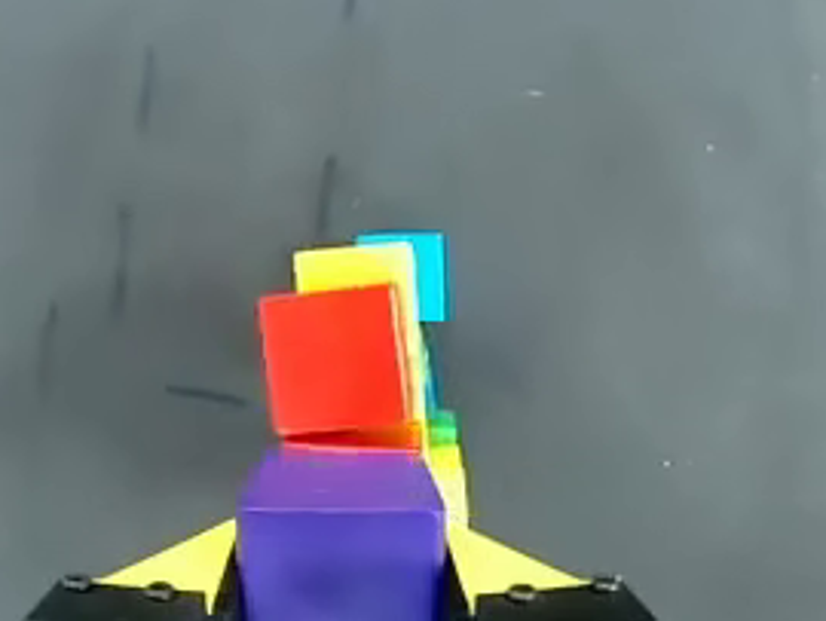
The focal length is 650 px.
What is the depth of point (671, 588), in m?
0.239
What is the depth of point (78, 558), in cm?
27.2
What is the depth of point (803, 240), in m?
0.229
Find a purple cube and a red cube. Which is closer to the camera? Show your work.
Purple cube: pixel (341, 561), depth ≈ 9.5 cm
Red cube: pixel (341, 365), depth ≈ 13.6 cm
Depths: 9.5 < 13.6
Answer: purple cube
